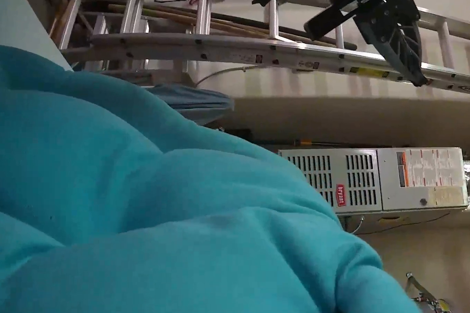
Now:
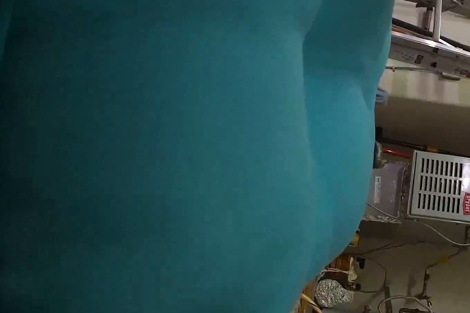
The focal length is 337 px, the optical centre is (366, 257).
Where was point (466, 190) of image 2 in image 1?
[337, 181]
